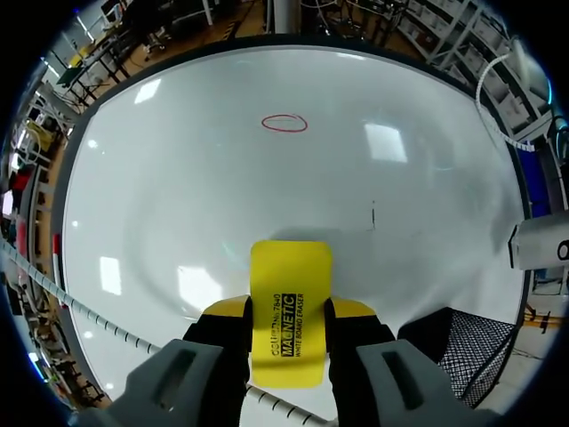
Input: What's the distance to the surface at x=423, y=85 from the camera position (cm)?
Output: About 17.1 cm.
Input: i need the depth for the surface at x=400, y=193
(Unit: cm)
Output: Maybe 14.2 cm.
Input: Who is nearer to the camera, the surface at x=236, y=303 or the surface at x=345, y=204?
Output: Should be the surface at x=236, y=303.
Input: delta depth the surface at x=185, y=160 vs the surface at x=346, y=303 (cm)?
Output: Around 6.0 cm, I think.
Input: Checking: how far is the surface at x=428, y=303 from my camera right now (cm)?
Output: Its depth is about 12.6 cm.
Input: How far off is the surface at x=428, y=303 from the surface at x=346, y=303 (cm)?
Output: 11.4 cm
